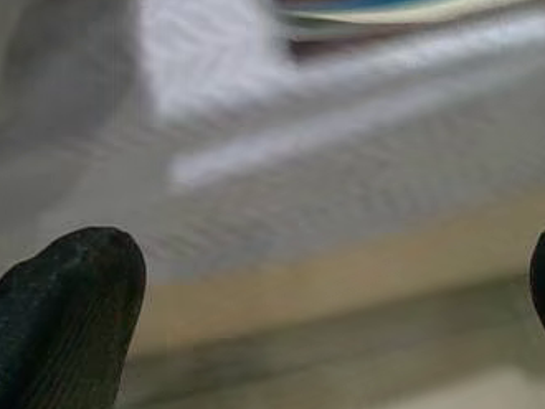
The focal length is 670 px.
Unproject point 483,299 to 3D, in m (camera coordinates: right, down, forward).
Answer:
(0.265, 0.121, 0.829)

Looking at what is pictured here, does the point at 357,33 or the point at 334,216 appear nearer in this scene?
the point at 357,33

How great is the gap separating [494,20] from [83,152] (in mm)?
319

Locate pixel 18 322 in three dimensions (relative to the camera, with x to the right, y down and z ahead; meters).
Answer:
(-0.026, 0.012, 0.070)

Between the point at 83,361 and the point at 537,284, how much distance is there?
68mm

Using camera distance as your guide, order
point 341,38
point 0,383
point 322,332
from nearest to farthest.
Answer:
point 0,383 < point 341,38 < point 322,332

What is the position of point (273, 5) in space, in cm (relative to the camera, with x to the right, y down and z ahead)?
(0.1, -14.6, 48.9)

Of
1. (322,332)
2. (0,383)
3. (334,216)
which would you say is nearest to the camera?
(0,383)

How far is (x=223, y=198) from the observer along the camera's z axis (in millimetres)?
549

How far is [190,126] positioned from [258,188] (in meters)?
0.085

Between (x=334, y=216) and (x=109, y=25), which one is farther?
(x=334, y=216)

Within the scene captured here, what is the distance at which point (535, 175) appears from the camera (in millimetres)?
621

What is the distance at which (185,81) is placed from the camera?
47.4cm

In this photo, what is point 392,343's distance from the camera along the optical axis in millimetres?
809

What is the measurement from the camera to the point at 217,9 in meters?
0.489

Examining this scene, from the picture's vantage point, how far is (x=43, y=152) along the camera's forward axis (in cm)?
48.7

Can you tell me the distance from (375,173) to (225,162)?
0.430ft

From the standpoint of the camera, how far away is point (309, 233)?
606mm

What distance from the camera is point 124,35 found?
482 millimetres

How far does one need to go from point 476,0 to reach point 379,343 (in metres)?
0.459

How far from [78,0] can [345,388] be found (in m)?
0.522

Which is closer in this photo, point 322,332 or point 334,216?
point 334,216

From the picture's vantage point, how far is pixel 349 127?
51.8cm
